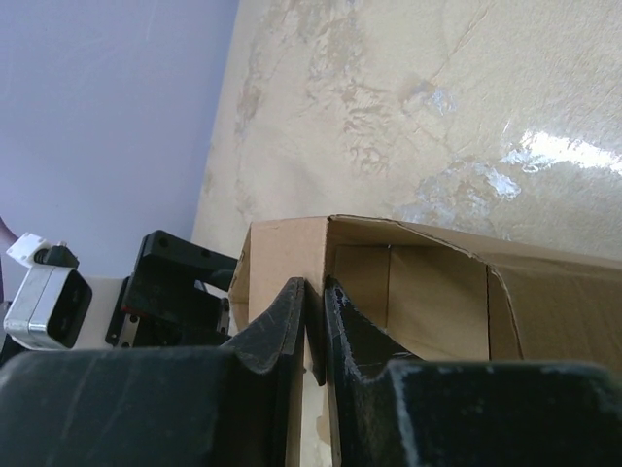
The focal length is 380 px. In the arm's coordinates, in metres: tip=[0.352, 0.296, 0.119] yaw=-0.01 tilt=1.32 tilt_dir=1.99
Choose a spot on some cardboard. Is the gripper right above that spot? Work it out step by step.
Cardboard: at (457, 296)
Where the gripper would land: (480, 293)
Gap right in the image ~ -0.017 m
Gap up in the image ~ -0.001 m
Image right, in the arm's axes = (cos(yaw), sin(yaw)) = (cos(-0.01), sin(-0.01)) = (1.000, -0.010)
Image up, in the arm's axes = (-sin(yaw), cos(yaw)) = (0.010, 1.000)
Move = gap right * image right + gap up * image up = -0.017 * (1.000, -0.010) + (-0.001) * (0.010, 1.000) = (-0.017, -0.001) m
Target = tip + move = (0.352, 0.296) + (-0.017, -0.001) = (0.335, 0.295) m
Length of the move = sqrt((-0.017)**2 + (-0.001)**2) = 0.017 m
Lined up (within 0.02 m)? 0.017 < 0.02, so yes
